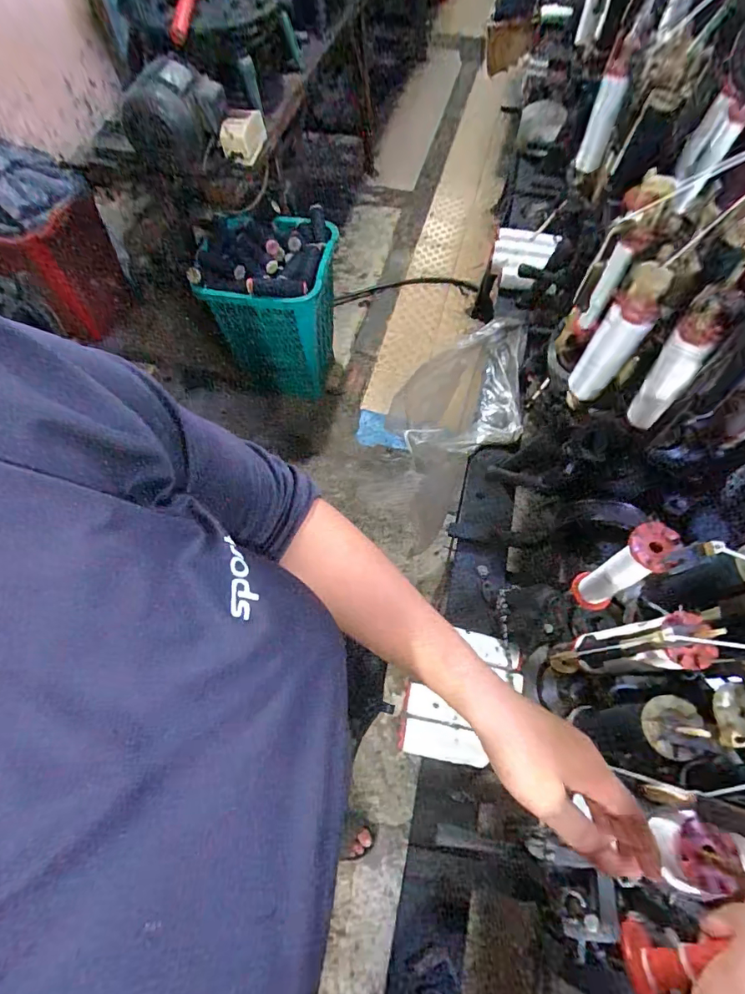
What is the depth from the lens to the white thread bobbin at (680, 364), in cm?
57.1
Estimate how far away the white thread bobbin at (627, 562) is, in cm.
46.2
